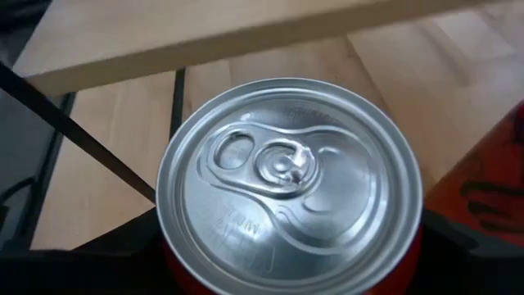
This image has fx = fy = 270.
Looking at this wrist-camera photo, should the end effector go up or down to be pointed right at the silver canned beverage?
Up

